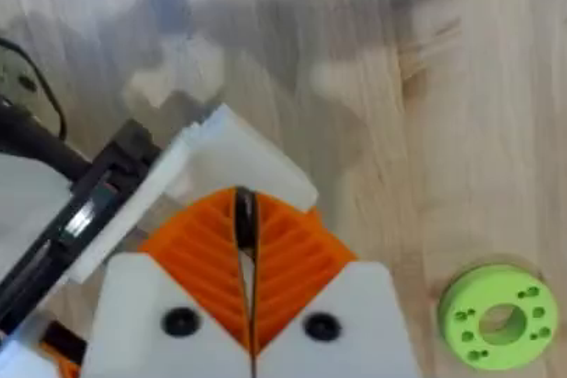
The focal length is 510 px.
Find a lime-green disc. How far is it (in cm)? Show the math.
Pixel: (504, 347)
Endpoints: (438, 317), (557, 317)
Apparent span = 557 - 438 = 119 px
Real span ≈ 9.1 cm
Depth = focal length * real span / apparent span = 510 * 9.1 / 119 = 39.0 cm
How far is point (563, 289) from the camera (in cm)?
41.4
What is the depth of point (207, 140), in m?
0.194
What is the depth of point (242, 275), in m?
0.163
